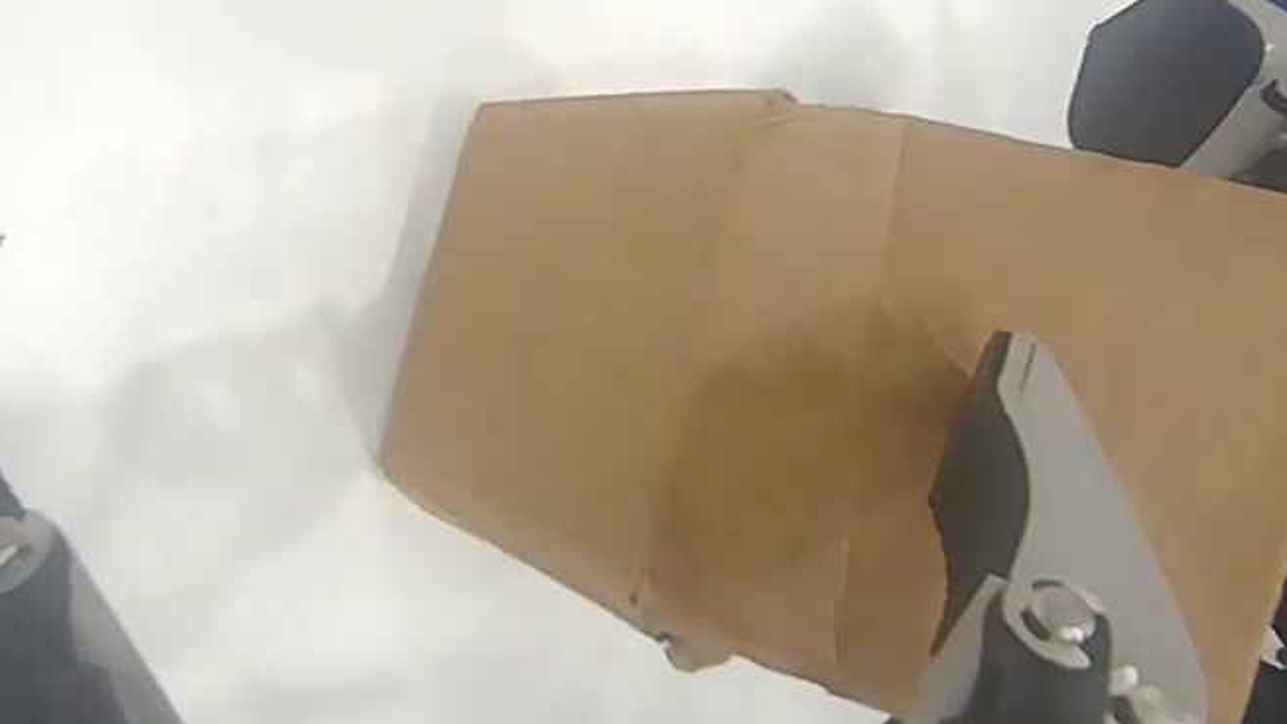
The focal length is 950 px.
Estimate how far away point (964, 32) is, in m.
0.288
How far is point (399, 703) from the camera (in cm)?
21.1
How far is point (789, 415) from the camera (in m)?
0.135
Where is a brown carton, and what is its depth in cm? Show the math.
Location: (684, 287)
Opposite edges: (800, 676), (943, 123)
Size in the image = √((943 − 800)² + (676 − 123)²) = 571 px
Real size ≈ 8.2 cm
Distance from the camera = focal length × real size ÷ size in the image = 950 × 8.2 ÷ 571 = 13.6 cm
